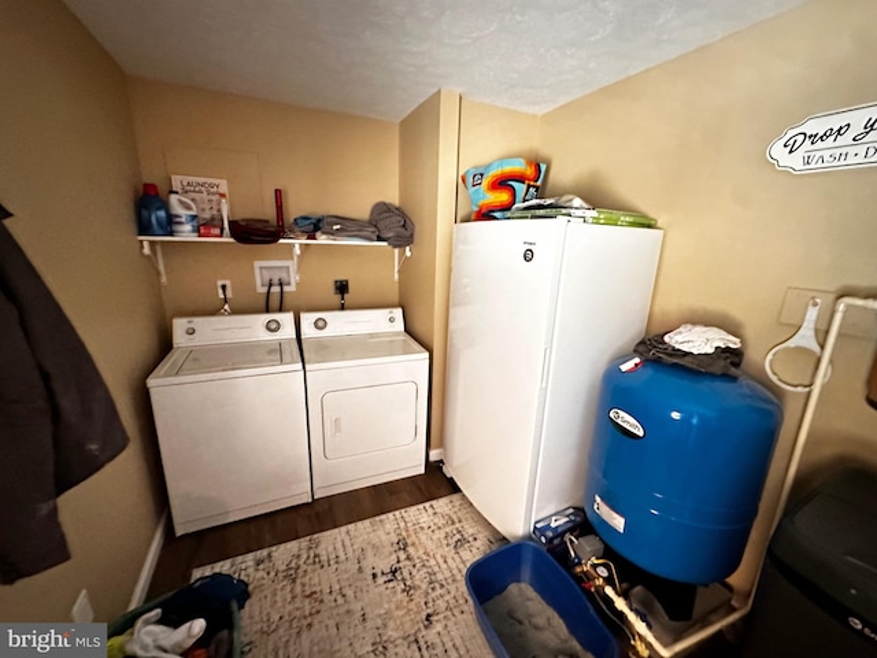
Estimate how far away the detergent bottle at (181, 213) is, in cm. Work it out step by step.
Edges: (176, 191), (183, 237)
Real size ≈ 24.6 cm
Size in the image = sqrt((183 - 176)^2 + (237 - 191)^2) = 47 px
Focal length ≈ 350 px
Distance = focal length * real size / size in the image = 350 * 24.6 / 47 = 183.2 cm
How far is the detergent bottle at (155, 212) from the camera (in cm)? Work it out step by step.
Edges: (149, 182), (155, 236)
Real size ≈ 27.2 cm
Size in the image = sqrt((155 - 149)^2 + (236 - 182)^2) = 54 px
Distance = focal length * real size / size in the image = 350 * 27.2 / 54 = 176.3 cm
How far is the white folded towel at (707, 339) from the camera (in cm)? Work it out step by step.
Edges: (663, 336), (741, 343)
Real size ≈ 27.0 cm
Size in the image = sqrt((741 - 663)^2 + (343 - 336)^2) = 78 px
Distance = focal length * real size / size in the image = 350 * 27.0 / 78 = 121.2 cm
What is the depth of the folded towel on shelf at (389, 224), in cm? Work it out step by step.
Edges: (392, 203), (392, 247)
Real size ≈ 28.4 cm
Size in the image = 247 - 203 = 44 px
Distance = focal length * real size / size in the image = 350 * 28.4 / 44 = 225.9 cm
